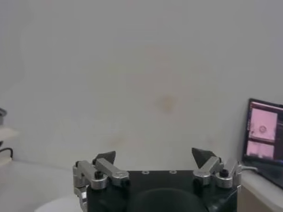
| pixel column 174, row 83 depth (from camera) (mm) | 728 |
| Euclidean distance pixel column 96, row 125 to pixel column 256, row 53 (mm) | 688 |
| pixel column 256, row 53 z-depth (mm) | 740 |
